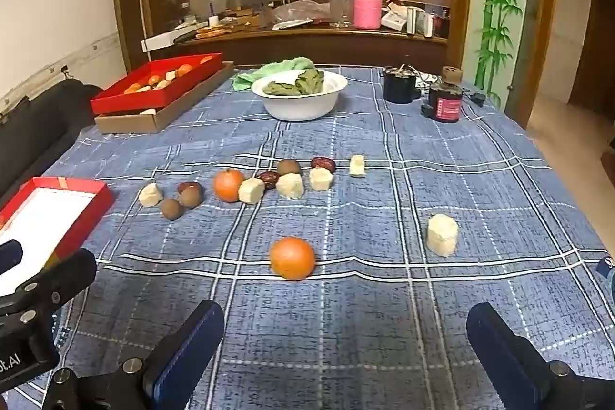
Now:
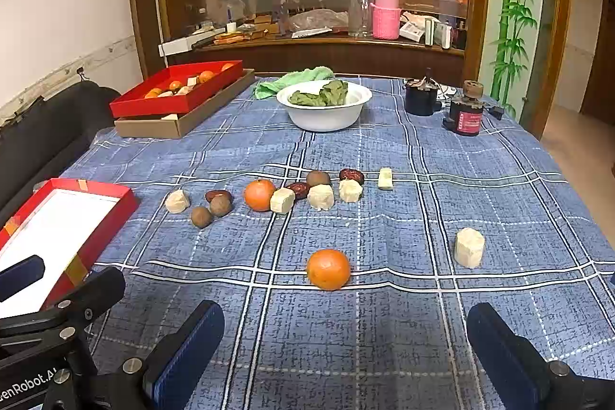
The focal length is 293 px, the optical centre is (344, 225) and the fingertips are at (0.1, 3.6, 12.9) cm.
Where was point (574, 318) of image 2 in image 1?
[556, 309]
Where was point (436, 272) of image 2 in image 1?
[407, 260]
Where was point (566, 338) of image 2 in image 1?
[548, 329]
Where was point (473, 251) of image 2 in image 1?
[445, 239]
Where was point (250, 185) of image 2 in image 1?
[219, 176]
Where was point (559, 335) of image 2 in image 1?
[540, 326]
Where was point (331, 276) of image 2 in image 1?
[293, 266]
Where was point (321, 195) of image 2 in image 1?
[289, 184]
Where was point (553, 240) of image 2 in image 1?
[534, 227]
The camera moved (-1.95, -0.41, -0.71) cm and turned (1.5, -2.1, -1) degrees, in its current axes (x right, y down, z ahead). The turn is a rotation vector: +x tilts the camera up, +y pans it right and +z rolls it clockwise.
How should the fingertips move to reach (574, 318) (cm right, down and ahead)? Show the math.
In image 1: (556, 309)
Lens distortion: too large to triangulate
Depth by eye ≈ 18.6 cm
Right of the camera ≈ 19.9 cm
Down from the camera ≈ 8.1 cm
Offset = (right, down, depth) − fingertips = (19.9, 8.1, 18.6) − (0.1, 3.6, 12.9) = (19.8, 4.5, 5.7) cm
Would closing now pinch that exact spot? no
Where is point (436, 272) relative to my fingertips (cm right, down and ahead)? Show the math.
In image 1: (407, 260)
Lens distortion: too large to triangulate
Depth by eye ≈ 24.4 cm
Right of the camera ≈ 8.0 cm
Down from the camera ≈ 4.0 cm
Offset = (right, down, depth) − fingertips = (8.0, 4.0, 24.4) − (0.1, 3.6, 12.9) = (7.9, 0.4, 11.5) cm
Would closing now pinch that exact spot? no
